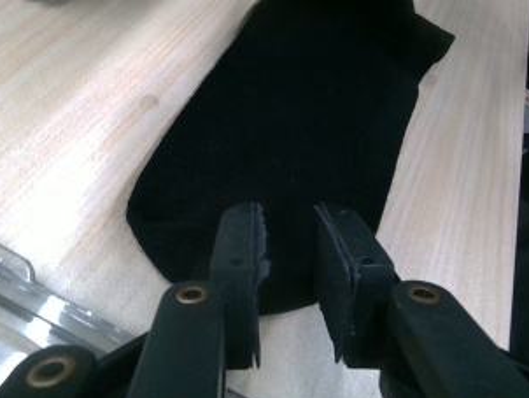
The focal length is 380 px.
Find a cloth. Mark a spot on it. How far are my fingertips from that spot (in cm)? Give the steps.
Where the fingertips would meet: pixel (283, 235), depth ≈ 11.4 cm
Cloth: pixel (282, 139), depth ≈ 12.6 cm
Forward = object depth - fingertip depth = 12.6 - 11.4 = 1.2 cm
Right of the fingertips ≈ 0.1 cm
Down from the fingertips ≈ -3.1 cm
Straight-line distance = √(forward² + right² + down²) = √(1.2² + 0.1² + (-3.1)²) = 3.3 cm
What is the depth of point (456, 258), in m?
0.142
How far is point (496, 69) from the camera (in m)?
0.209
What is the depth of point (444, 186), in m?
0.157
